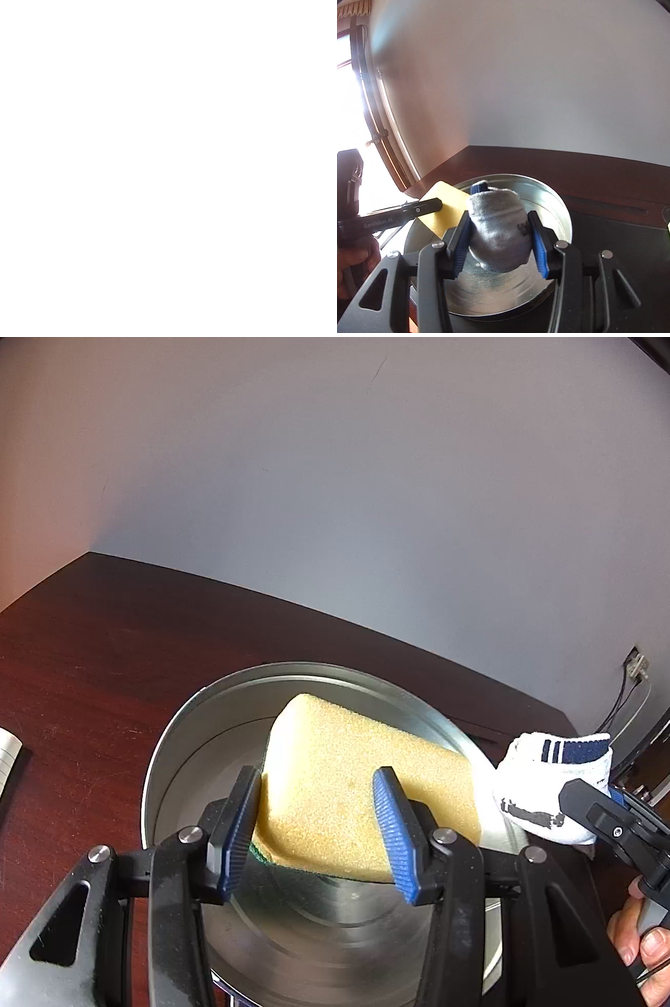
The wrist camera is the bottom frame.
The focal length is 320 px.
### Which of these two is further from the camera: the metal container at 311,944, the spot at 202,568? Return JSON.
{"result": "spot at 202,568"}

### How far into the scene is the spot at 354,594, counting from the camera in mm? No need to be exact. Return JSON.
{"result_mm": 511}

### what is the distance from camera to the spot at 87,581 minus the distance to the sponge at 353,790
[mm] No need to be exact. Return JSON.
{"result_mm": 220}

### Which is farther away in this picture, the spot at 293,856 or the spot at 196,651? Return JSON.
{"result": "spot at 196,651"}

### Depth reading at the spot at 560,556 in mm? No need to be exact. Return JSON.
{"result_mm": 477}

